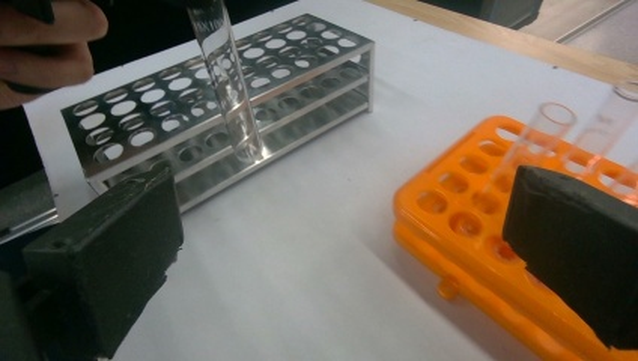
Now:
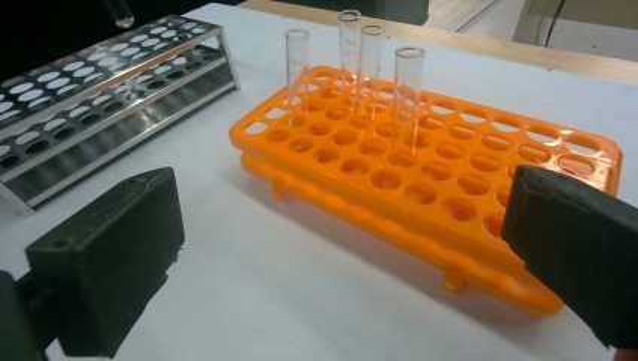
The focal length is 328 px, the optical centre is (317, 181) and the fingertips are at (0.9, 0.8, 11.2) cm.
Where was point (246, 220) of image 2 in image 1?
[395, 312]
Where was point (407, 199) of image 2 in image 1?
out of view
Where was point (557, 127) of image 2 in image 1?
out of view
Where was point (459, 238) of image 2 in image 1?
out of view
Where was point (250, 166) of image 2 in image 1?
[406, 240]
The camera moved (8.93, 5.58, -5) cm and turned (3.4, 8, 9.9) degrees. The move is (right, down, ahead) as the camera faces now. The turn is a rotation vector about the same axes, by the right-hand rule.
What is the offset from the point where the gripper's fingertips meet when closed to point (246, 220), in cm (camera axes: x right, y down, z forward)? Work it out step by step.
In image 1: (395, 312)
Lens distortion: small
With the camera's turn undone = (395, 312) rotated by (-3.4, -8, -9.9) degrees = (372, 319)
Parallax in x = 372 - 246 = 126 px
Pixels from centre = 372 - 317 = 55 px
Depth = (focal length · move right - pixels from centre · move ahead) / parallax = (328 · 8.93 - 55 · (-5)) / 126 = (2929.04 - (-275)) / 126 = 3204.04 / 126 = 25.4 cm
Right of the camera = (x - centre x) · depth / focal length = (246 - 317) · 25.4 / 328 = -5.5 cm
Down from the camera = (y - centre y) · depth / focal length = (220 - 181) · 25.4 / 328 = 3.0 cm
From the fingertips = (right, down, depth) - fingertips = (-5.5, 3.0, 25.4) - (0.9, 0.8, 11.2) = (-6.4, 2.2, 14.2) cm
Would the fingertips close on that exact spot? no
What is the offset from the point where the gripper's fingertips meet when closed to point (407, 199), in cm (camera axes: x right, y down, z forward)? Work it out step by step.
In image 1: out of view, so can't triangulate
Estimated depth ≈ 18.7 cm
Right of the camera = (x - centre x) · depth / focal length = (407 - 317) · 18.7 / 328 = 5.1 cm
Down from the camera = (y - centre y) · depth / focal length = (199 - 181) · 18.7 / 328 = 1.0 cm
From the fingertips = (right, down, depth) - fingertips = (5.1, 1.0, 18.7) - (0.9, 0.8, 11.2) = (4.2, 0.2, 7.5) cm
Would the fingertips close on that exact spot? no
